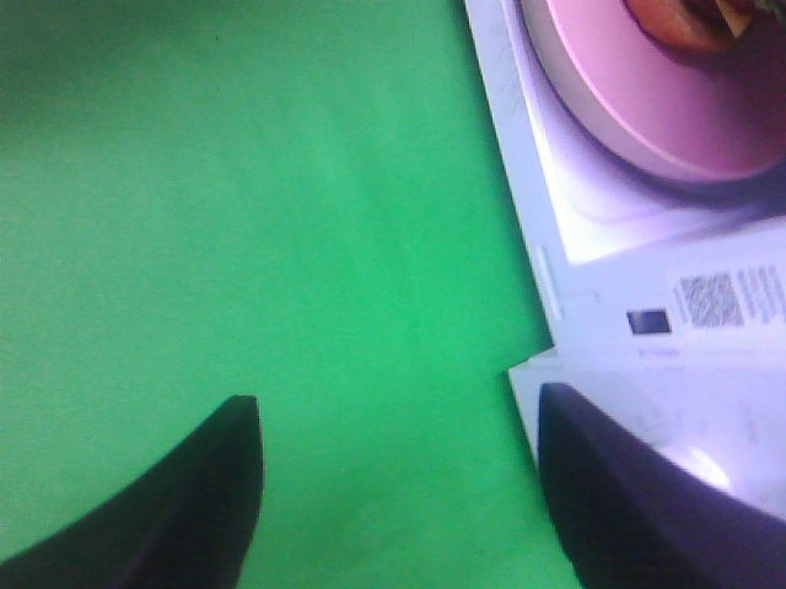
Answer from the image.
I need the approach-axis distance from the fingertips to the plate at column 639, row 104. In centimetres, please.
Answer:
about 22.4 cm
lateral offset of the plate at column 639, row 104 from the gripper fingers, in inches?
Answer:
right: 5.2 in
